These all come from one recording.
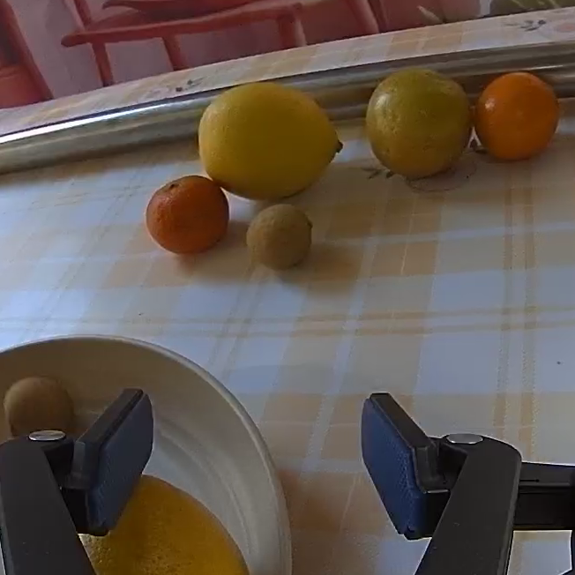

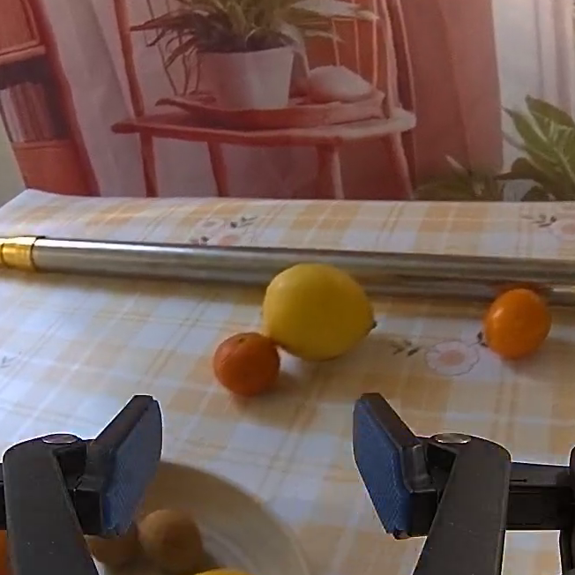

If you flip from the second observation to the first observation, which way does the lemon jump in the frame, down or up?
up
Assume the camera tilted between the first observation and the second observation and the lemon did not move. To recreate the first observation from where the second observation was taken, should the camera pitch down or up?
down
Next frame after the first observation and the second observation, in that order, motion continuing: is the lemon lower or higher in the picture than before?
lower
